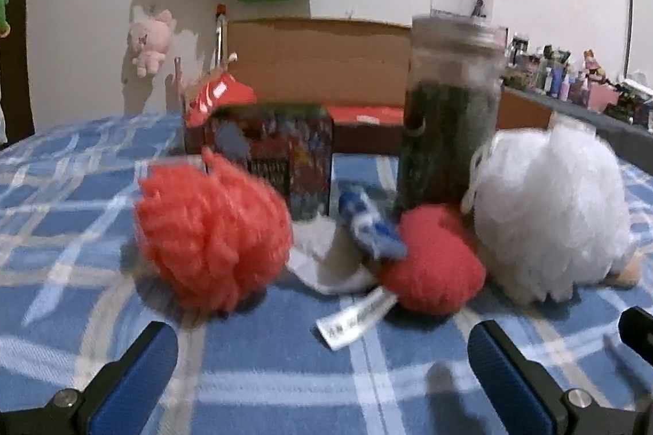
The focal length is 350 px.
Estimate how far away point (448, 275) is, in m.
0.131
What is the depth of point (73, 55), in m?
1.088
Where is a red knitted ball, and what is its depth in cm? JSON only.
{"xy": [433, 258], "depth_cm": 13.6}
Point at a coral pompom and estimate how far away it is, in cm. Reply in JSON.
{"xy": [214, 234], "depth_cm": 11.4}
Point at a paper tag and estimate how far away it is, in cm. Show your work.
Location: (353, 321)
Edges: (321, 339), (397, 298)
Size in the image = sqrt((397 - 321)^2 + (339 - 298)^2) = 86 px
Actual size: about 3.5 cm
Depth = focal length * actual size / size in the image = 350 * 3.5 / 86 = 14.2 cm
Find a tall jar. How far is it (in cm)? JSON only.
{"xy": [451, 113], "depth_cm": 17.6}
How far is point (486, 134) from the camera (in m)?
0.182
